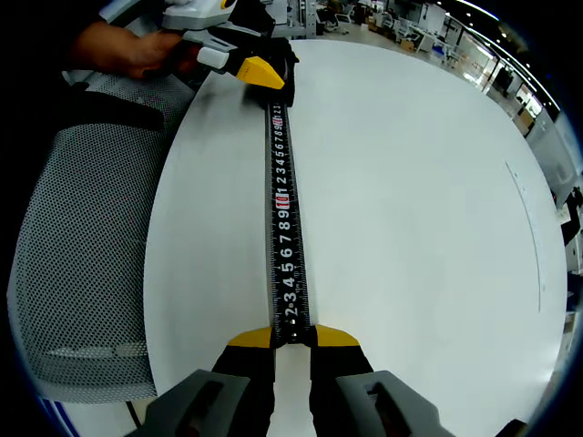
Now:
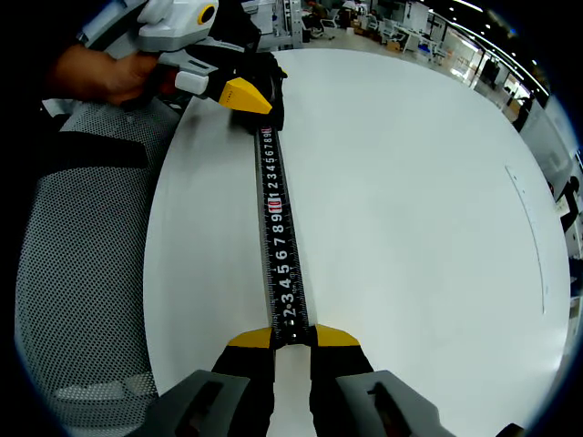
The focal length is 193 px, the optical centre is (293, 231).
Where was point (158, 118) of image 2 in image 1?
[174, 93]
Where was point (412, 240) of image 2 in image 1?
[409, 212]
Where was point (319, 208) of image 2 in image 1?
[322, 175]
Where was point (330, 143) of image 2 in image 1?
[336, 122]
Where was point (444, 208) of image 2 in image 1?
[441, 190]
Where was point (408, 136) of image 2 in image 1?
[410, 123]
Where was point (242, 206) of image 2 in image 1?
[251, 169]
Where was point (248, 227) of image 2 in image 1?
[255, 187]
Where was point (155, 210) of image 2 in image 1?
[165, 173]
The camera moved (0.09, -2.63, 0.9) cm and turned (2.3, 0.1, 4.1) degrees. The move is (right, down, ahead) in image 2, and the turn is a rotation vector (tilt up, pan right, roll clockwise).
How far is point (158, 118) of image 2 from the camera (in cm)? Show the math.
Same point in image 1: (174, 93)
Lens distortion: too large to triangulate
Depth ≈ 21.0 cm
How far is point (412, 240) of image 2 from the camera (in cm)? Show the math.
Same point in image 1: (409, 212)
Lens distortion: too large to triangulate
Depth ≈ 14.4 cm
